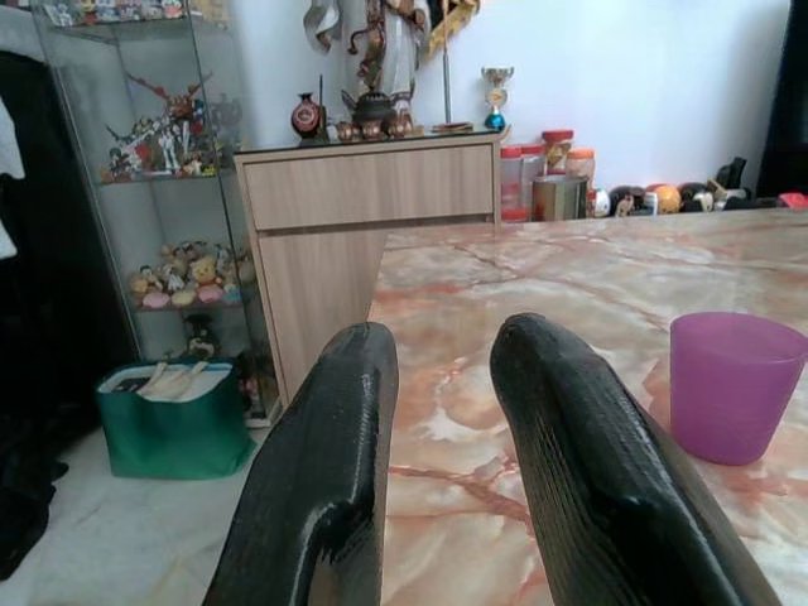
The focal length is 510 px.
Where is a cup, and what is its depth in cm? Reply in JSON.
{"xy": [736, 384], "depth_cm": 29.4}
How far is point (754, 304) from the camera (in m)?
0.56
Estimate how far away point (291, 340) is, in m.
1.28
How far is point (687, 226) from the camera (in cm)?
91.7
